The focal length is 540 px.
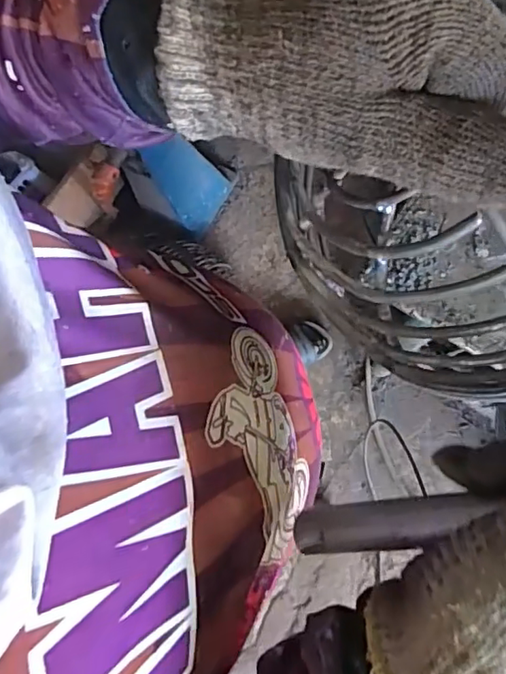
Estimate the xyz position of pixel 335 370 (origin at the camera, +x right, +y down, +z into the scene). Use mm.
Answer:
(205, 70, 1304)

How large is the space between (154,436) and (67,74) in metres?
0.16

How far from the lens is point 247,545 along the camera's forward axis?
0.998 feet

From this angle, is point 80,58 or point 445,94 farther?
point 80,58

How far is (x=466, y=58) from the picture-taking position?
0.472ft

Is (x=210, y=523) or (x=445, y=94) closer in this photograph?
(x=445, y=94)

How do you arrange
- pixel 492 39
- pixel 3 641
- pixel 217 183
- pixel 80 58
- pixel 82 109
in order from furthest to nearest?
pixel 217 183 → pixel 82 109 → pixel 80 58 → pixel 3 641 → pixel 492 39

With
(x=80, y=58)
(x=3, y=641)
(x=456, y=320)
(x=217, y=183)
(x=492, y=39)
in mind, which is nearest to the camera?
(x=492, y=39)

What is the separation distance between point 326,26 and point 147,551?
8.44 inches

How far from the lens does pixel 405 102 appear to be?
0.16 meters

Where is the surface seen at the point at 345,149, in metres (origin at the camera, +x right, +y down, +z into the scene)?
(0.031, -0.064, 0.172)

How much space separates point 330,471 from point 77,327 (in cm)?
106.7

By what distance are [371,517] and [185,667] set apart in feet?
0.32

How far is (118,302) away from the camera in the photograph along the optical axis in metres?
0.27

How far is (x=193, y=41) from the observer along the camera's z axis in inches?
6.88

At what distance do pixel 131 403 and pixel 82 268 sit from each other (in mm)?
65

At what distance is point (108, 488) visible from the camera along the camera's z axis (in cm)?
24.5

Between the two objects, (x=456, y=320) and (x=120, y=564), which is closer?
(x=120, y=564)

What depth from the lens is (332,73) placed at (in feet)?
0.51

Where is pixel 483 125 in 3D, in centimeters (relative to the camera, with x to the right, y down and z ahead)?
(7.2, -6.6, 15.1)

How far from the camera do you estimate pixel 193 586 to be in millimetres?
273

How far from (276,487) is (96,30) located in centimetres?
24.4

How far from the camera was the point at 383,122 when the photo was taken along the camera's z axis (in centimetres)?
15.9
